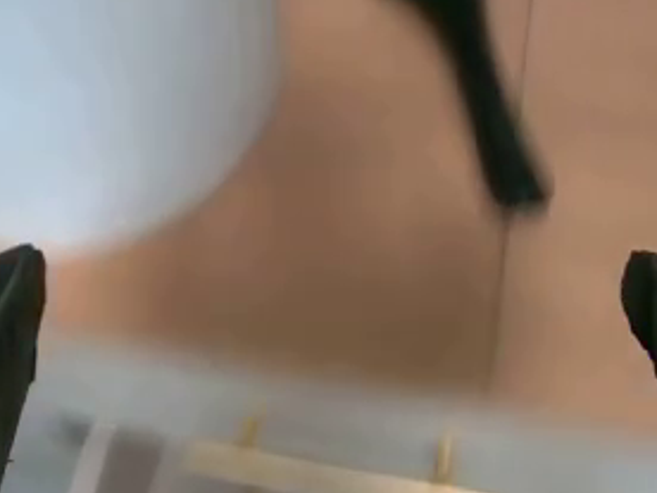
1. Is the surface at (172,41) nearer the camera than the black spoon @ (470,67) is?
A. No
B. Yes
B. Yes
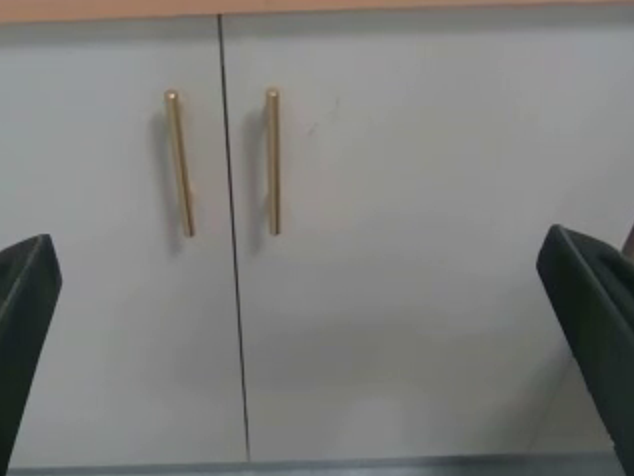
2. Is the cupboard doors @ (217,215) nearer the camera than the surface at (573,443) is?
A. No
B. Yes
B. Yes
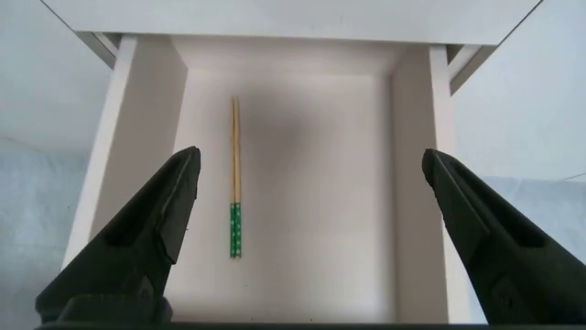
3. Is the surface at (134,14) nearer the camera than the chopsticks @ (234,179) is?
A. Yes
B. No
A. Yes
